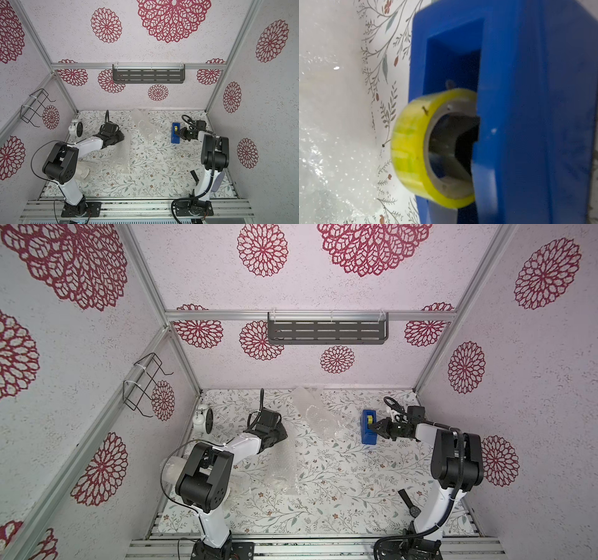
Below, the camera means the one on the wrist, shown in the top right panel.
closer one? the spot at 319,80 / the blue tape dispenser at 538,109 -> blue tape dispenser at 538,109
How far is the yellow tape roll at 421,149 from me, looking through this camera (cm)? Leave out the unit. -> 7.7
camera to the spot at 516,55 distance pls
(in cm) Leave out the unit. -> 7.1
